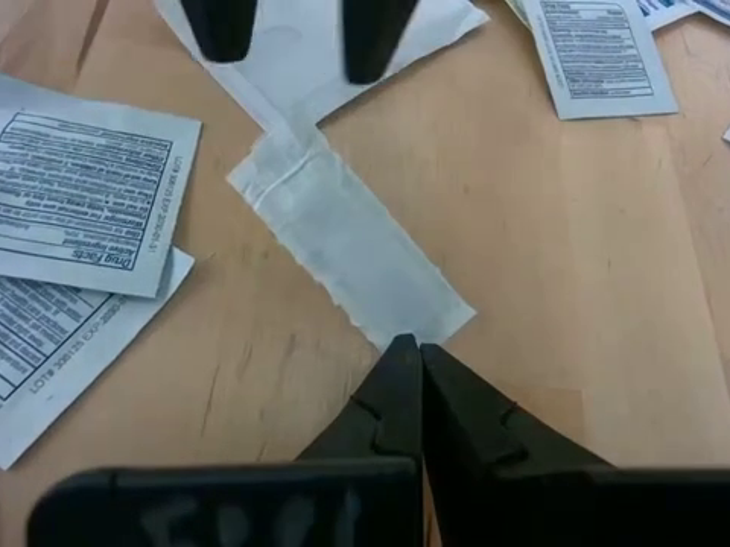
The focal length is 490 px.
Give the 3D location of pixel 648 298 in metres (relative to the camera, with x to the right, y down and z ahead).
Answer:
(0.077, 0.007, 0.131)

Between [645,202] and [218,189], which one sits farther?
[645,202]

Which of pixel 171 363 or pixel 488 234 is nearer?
pixel 171 363

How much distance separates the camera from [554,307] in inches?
4.87

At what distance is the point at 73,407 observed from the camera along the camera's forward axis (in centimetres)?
9.3

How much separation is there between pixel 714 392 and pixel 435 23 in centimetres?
13.2

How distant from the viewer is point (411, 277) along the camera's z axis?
11.8cm

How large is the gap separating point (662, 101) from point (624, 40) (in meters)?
0.026

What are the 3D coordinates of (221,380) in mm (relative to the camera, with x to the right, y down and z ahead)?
(-29, 22, 101)

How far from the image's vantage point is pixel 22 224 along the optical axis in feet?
0.338

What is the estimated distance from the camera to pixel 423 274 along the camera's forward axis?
0.119m

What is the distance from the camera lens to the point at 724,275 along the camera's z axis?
0.458ft

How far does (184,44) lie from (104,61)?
20 millimetres

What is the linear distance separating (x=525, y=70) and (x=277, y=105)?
0.081 metres

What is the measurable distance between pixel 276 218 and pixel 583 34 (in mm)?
126

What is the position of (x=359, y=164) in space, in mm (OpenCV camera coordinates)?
(-1, -28, 128)

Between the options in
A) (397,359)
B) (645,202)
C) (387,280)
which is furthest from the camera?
(645,202)

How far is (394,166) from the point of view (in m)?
0.130

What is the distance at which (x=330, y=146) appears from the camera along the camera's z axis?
0.422 ft

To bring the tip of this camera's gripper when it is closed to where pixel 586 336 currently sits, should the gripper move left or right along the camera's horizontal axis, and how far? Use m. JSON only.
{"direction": "right", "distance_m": 0.043}

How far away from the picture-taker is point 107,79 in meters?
0.123

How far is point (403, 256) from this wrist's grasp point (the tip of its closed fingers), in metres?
0.026

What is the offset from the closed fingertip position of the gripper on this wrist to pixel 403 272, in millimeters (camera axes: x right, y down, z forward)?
(-4, -20, 9)

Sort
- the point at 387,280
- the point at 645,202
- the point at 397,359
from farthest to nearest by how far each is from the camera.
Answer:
the point at 645,202 > the point at 387,280 > the point at 397,359

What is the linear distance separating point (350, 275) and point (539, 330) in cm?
4.9

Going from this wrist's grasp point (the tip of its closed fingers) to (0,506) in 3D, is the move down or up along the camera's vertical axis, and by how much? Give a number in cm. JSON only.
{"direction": "down", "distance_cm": 2.0}

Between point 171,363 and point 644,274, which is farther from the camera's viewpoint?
point 644,274
